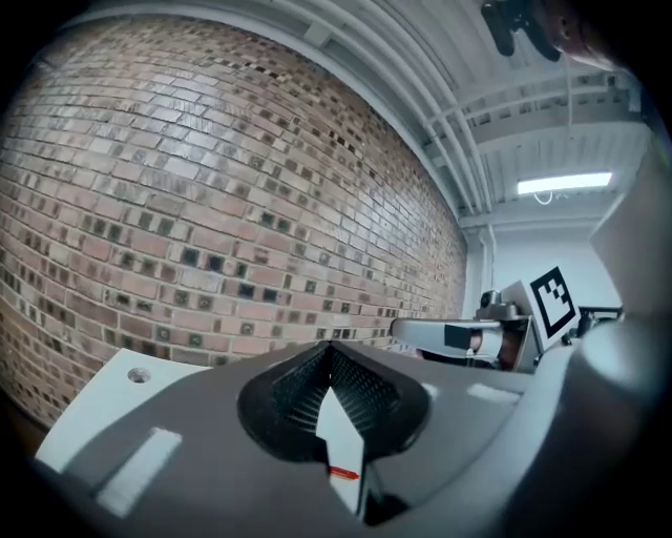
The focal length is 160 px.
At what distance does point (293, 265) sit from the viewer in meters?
0.55

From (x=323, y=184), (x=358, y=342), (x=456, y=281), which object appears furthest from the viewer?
(x=456, y=281)

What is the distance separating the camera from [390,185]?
89.8 centimetres

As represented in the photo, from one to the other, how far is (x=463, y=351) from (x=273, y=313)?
51.5 centimetres

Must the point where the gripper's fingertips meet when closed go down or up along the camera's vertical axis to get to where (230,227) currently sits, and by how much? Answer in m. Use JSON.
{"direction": "up", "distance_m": 0.171}

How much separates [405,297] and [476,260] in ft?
8.19

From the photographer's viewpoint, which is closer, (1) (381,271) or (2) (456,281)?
(1) (381,271)

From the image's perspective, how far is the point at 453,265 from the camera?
5.692 feet

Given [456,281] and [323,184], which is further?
[456,281]

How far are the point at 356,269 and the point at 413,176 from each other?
101.5 cm

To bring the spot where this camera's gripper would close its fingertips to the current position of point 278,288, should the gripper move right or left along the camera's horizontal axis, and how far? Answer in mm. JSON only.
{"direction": "left", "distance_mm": 180}

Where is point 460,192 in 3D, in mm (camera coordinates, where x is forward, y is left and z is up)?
(1914, -2017, 1139)

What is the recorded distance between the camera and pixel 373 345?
809 mm

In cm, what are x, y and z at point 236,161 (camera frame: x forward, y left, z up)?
(42.4, 30.7, 34.8)

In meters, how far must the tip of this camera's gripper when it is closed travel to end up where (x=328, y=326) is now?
0.56

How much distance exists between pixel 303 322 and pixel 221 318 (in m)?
0.29

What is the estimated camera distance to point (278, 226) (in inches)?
20.37

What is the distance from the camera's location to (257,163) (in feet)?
1.52

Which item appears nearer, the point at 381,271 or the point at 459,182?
the point at 381,271

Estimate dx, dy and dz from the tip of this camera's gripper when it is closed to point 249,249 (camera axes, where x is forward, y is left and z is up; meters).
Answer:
(0.354, 0.259, 0.106)

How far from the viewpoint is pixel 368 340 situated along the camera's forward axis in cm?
78.3

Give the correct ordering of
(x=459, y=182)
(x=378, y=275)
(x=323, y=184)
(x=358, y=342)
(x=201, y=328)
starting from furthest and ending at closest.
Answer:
(x=459, y=182) → (x=378, y=275) → (x=358, y=342) → (x=323, y=184) → (x=201, y=328)

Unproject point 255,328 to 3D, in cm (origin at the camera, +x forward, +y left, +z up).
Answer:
(47.2, 24.1, -20.2)

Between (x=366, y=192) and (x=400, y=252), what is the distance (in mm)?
429

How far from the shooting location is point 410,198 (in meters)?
1.05

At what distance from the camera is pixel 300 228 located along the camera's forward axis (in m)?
0.56

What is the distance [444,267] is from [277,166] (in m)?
1.79
